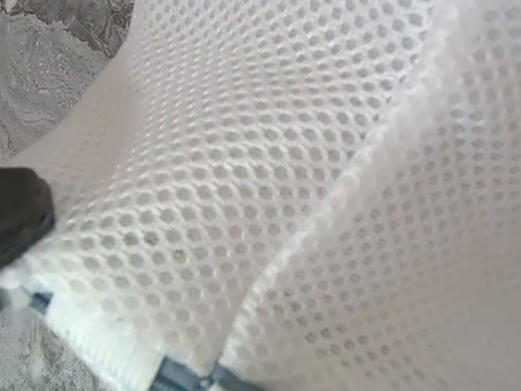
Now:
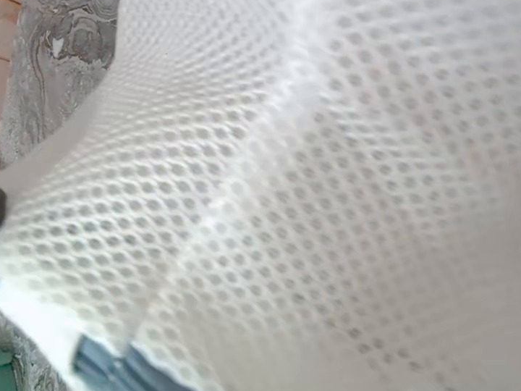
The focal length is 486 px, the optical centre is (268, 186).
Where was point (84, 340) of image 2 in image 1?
moved
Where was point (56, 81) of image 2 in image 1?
[7, 38]
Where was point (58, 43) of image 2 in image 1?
out of view
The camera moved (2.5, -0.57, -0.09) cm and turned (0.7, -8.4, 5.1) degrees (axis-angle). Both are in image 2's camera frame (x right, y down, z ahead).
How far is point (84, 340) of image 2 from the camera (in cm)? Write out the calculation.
Same point in image 1: it moved, so can't triangulate
Estimated depth ≈ 9.9 cm
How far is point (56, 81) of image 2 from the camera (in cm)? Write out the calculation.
Same point in image 1: (7, 38)
Lens distortion: small, but non-square pixels can throw off triangulation
Estimated depth ≈ 45.9 cm
